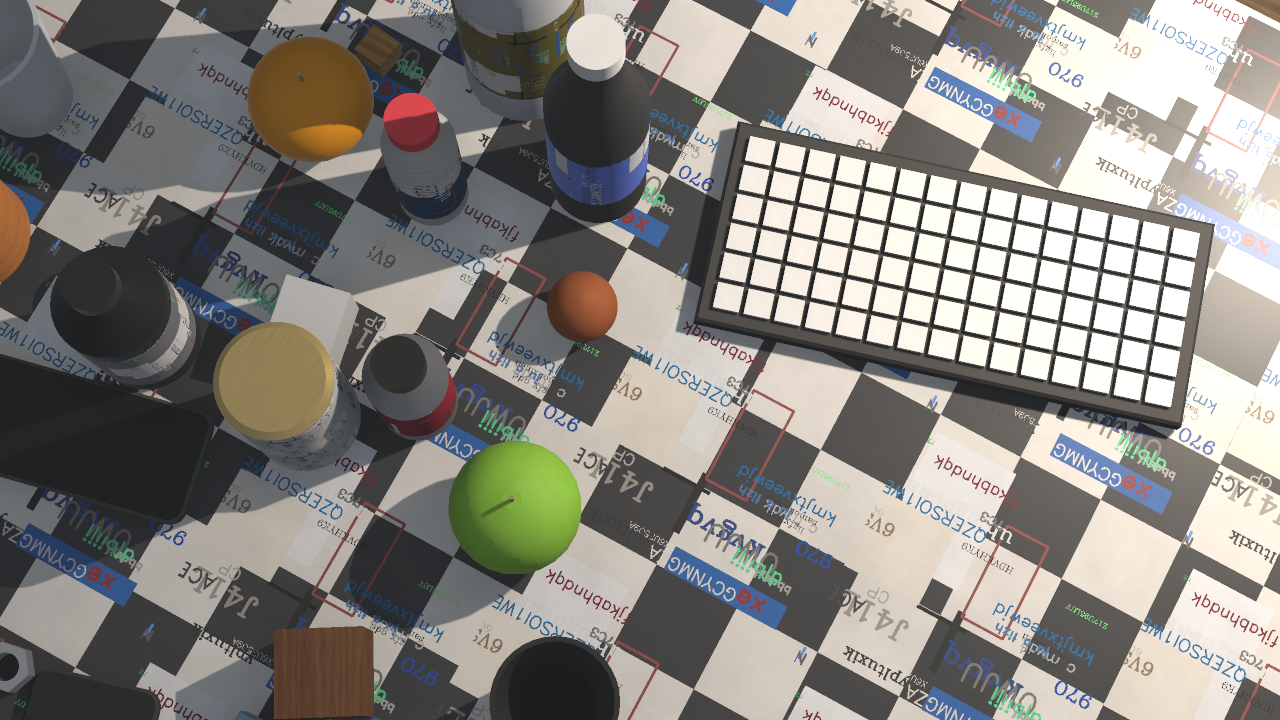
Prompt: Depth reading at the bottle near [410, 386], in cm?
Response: 104.3

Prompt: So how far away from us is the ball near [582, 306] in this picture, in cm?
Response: 113.0

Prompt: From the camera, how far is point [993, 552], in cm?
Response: 114.7

